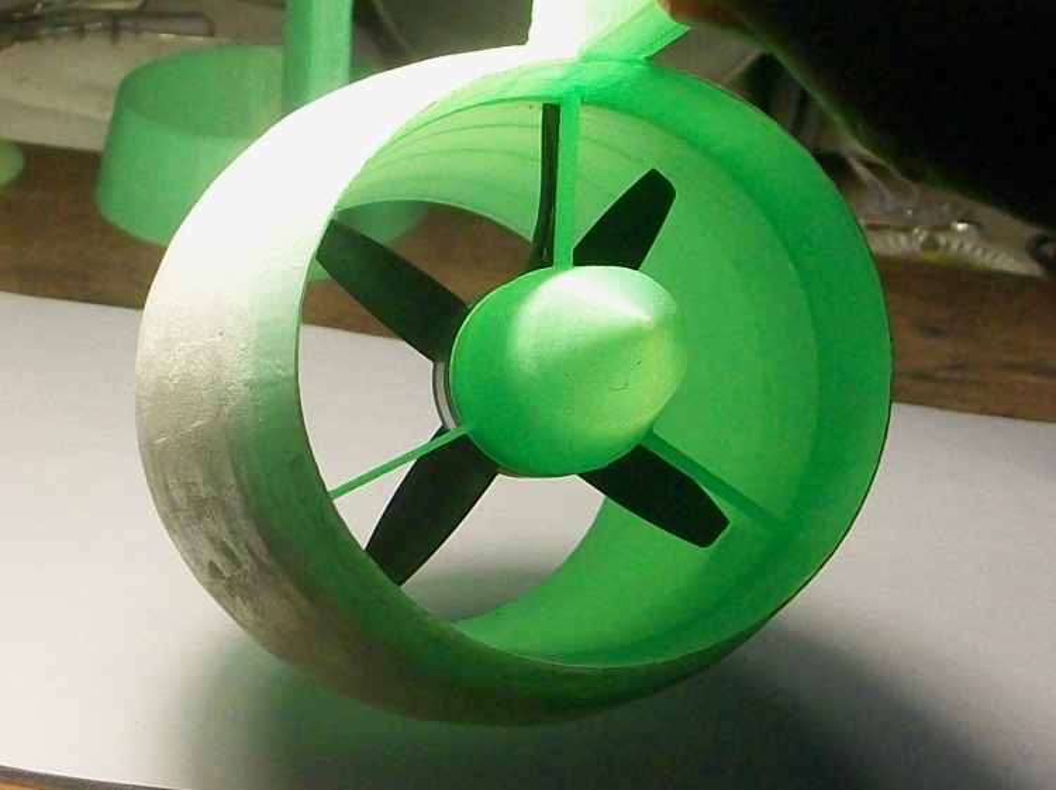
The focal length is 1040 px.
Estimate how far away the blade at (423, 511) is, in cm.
16.1
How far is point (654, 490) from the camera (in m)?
0.175
